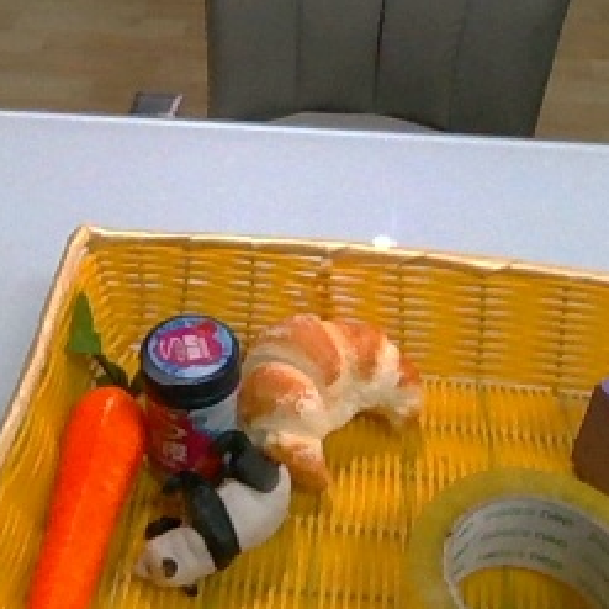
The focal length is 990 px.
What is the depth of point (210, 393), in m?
0.45
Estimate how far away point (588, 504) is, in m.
0.43
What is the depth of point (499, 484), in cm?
43.6
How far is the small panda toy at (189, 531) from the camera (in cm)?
44.2
